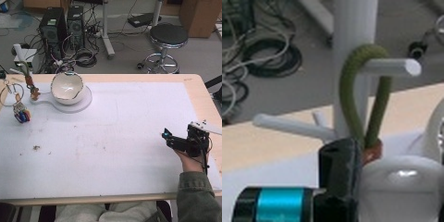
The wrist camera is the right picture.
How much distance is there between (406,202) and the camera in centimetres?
9.8

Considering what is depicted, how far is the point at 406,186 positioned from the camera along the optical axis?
0.318 ft

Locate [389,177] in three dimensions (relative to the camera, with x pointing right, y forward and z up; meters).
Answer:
(0.014, 0.097, -0.016)

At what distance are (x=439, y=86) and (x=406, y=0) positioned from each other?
1.52m

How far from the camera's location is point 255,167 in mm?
399

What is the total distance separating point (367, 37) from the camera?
0.20 metres

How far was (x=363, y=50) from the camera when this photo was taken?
194 mm

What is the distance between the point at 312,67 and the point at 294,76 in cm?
8.5

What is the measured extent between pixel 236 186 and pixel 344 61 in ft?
0.74

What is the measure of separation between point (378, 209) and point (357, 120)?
12.2 centimetres

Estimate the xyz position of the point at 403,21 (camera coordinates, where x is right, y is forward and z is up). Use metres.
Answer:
(0.307, 1.810, 0.382)

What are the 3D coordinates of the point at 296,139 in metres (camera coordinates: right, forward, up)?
(-0.038, 0.452, -0.032)

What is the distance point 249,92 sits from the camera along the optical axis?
144.7 centimetres

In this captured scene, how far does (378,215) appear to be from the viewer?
9.9 centimetres

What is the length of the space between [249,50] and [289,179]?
50.78 inches

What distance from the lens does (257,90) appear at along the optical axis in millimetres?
1454

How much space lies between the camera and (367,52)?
0.634 feet
